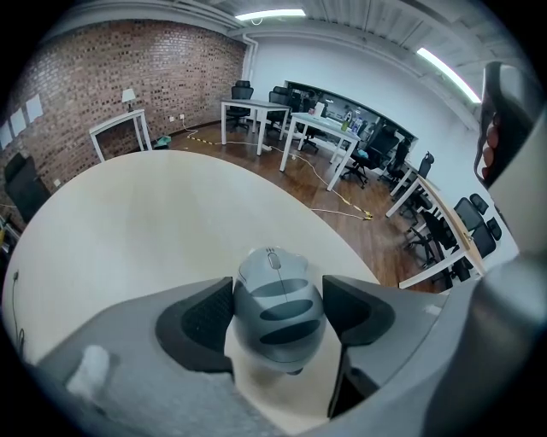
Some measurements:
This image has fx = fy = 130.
### Need to know the nearer one: point (x=227, y=125) or point (x=199, y=134).
Point (x=199, y=134)

### Give the depth of point (x=373, y=114) relative to the camera. A rough figure will do.
7 feet

### Point (x=298, y=96) is how far from the camera? A rough figure will do.
9 feet

### How far back from the lens is point (x=248, y=103)? A rough figure will do.
5 feet

### how far away is point (x=301, y=154) from the camera in this shot
A rough figure will do.
8 feet

### How far are point (x=373, y=114) and point (x=227, y=125) from each other? A rough figure will do.
12 feet

